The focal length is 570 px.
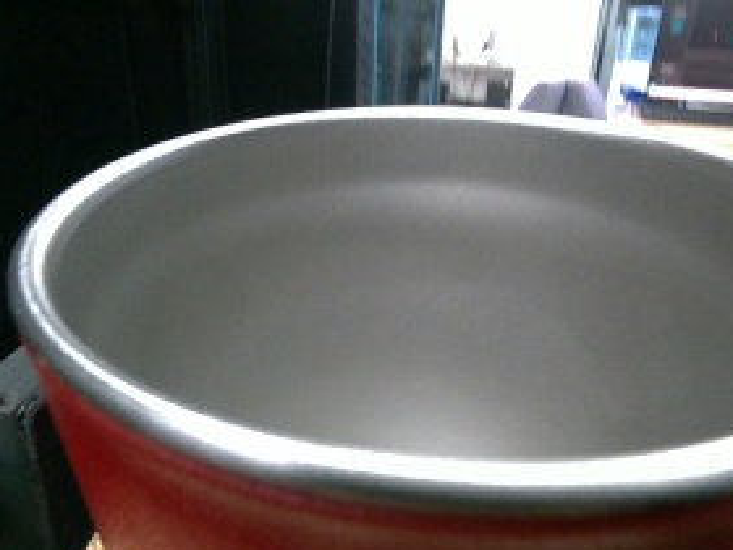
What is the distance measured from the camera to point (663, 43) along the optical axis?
65.60 inches

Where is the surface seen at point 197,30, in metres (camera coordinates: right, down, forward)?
(-0.414, -0.600, 1.384)

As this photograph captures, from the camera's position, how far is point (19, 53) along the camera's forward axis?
1079 millimetres

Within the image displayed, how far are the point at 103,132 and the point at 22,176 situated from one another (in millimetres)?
219

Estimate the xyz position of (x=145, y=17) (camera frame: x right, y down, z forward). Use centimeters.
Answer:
(-51.6, -60.1, 131.3)

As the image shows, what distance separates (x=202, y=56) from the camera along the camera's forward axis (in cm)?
140.7

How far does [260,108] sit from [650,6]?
3.603 metres

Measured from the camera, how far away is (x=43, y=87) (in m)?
1.139

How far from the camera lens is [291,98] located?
1.419 metres

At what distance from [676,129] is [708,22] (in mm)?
374

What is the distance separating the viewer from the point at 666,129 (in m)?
1.495

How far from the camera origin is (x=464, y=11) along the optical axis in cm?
441.1

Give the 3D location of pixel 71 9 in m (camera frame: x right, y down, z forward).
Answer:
(-0.603, -0.544, 1.150)

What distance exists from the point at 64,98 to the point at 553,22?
12.895 ft

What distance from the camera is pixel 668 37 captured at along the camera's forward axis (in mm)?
1657

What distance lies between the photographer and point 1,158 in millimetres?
1096

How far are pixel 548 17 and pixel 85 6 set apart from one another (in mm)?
3839

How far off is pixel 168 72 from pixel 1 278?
0.633m
